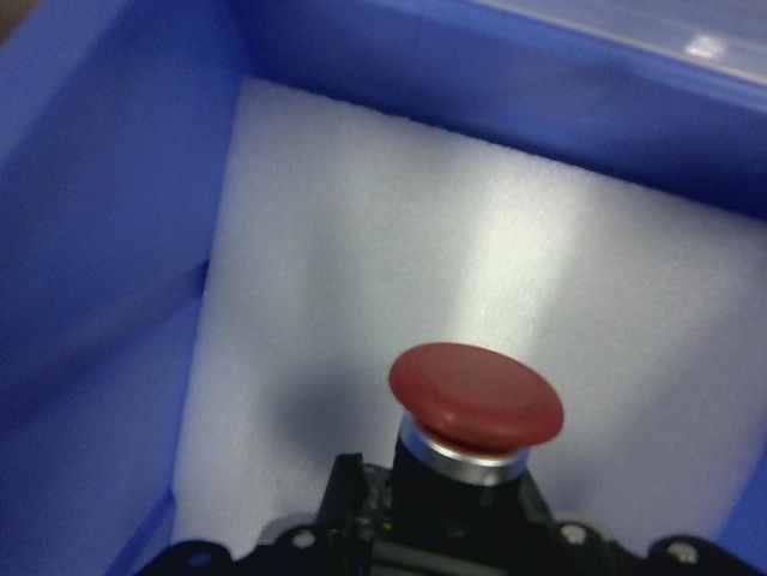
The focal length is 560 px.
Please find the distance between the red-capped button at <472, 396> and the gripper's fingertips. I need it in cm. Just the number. 4.7
